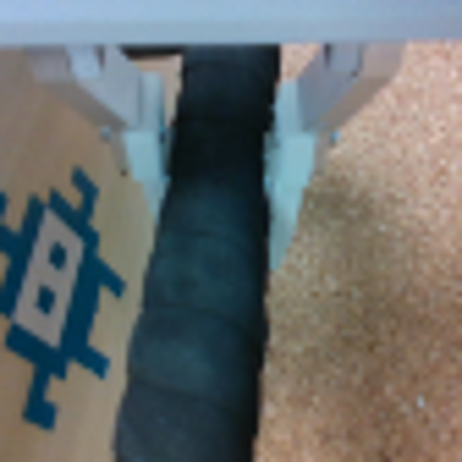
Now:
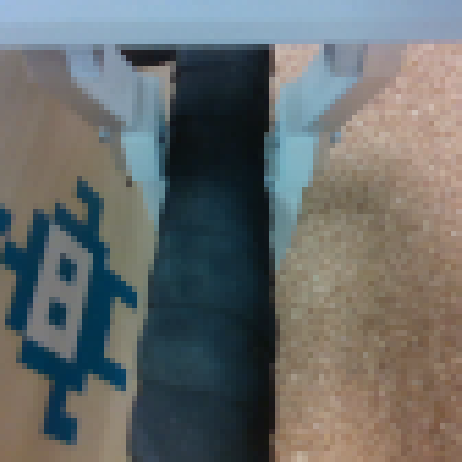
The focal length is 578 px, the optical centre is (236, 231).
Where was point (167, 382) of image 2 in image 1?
moved
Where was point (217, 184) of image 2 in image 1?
moved
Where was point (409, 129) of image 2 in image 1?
out of view
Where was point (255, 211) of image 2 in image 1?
moved
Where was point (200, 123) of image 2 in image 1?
moved
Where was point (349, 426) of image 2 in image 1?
out of view
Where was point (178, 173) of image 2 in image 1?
moved
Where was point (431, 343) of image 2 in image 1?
out of view
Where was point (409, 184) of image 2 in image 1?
out of view
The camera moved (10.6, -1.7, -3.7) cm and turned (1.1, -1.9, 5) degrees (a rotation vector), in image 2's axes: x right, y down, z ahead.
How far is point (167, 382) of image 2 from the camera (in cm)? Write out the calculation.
Match in image 1: it moved, so can't triangulate
Depth by eye ≈ 12.9 cm
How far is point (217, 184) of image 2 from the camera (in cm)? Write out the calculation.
Match in image 1: it moved, so can't triangulate
Depth by eye ≈ 15.3 cm
